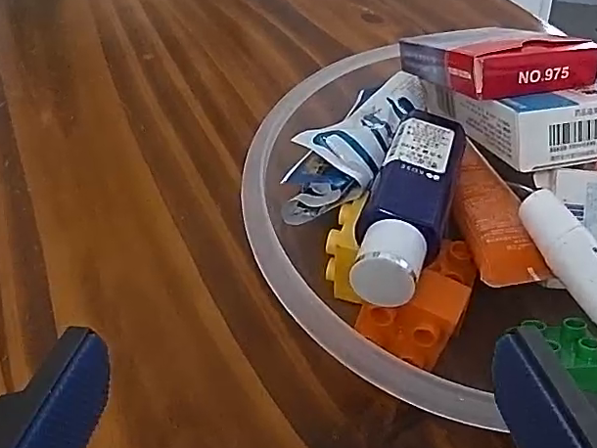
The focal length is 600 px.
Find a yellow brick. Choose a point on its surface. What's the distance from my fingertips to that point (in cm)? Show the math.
Where the fingertips would meet: at (295, 331), depth ≈ 13.1 cm
Yellow brick: at (342, 239), depth ≈ 21.2 cm
Ahead = object depth - fingertip depth = 21.2 - 13.1 = 8.1 cm
Right of the fingertips ≈ 1.6 cm
Down from the fingertips ≈ -1.2 cm
Distance = √(ahead² + right² + down²) = √(8.1² + 1.6² + (-1.2)²) = 8.3 cm
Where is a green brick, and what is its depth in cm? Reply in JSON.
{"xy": [580, 346], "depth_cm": 17.1}
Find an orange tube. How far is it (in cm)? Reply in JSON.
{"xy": [491, 220], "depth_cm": 21.0}
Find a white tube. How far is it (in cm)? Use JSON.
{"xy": [589, 276], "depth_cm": 17.4}
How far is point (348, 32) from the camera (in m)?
0.394
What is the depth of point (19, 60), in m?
0.386
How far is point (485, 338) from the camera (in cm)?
21.4
